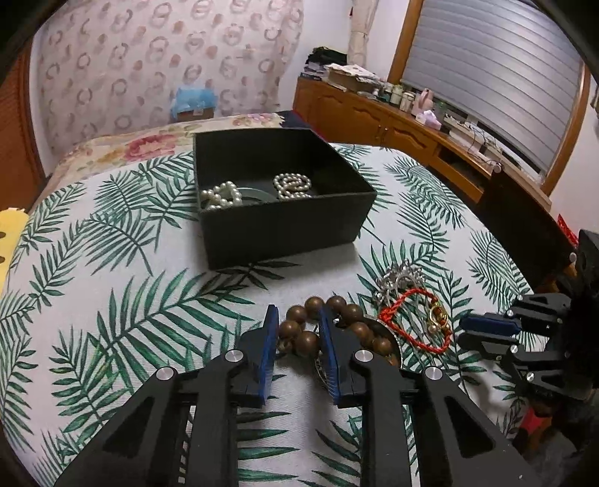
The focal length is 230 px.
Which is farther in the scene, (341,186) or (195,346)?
(341,186)

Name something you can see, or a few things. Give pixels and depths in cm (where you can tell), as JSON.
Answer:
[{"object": "wooden cabinet", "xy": [394, 127], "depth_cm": 119.8}, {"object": "black open box", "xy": [285, 220], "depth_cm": 14.8}, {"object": "brown wooden bead bracelet", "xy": [300, 330]}]

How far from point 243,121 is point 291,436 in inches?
54.19

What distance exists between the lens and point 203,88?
1.428m

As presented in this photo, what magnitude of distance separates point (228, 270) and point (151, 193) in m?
0.137

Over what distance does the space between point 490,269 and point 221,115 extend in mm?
2136

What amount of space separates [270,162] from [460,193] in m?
1.221

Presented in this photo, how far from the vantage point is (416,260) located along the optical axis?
0.209 metres

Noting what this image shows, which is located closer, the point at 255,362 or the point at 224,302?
the point at 255,362

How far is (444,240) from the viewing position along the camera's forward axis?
24.5cm

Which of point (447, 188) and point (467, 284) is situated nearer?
point (467, 284)

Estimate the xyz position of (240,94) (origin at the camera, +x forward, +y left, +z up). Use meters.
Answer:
(1.619, 0.519, 1.404)

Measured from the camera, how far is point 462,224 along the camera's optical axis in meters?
0.285

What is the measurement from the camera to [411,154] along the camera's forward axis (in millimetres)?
1168

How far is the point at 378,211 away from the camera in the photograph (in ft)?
0.822

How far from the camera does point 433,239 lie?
0.239m

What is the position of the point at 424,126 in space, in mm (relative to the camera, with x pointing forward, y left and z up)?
(1068, -743, 763)

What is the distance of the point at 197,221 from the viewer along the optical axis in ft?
0.617
